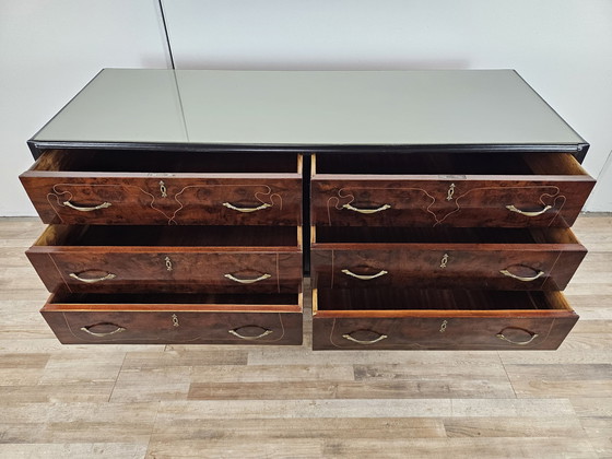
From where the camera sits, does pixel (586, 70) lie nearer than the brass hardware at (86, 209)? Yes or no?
No
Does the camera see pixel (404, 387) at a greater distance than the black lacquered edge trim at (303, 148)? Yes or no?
Yes
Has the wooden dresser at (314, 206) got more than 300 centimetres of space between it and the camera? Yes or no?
No
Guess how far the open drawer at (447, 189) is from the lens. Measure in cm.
About 158.6 centimetres
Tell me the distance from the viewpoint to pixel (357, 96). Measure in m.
About 1.816 metres
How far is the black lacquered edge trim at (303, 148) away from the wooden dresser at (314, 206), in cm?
About 15.9 centimetres
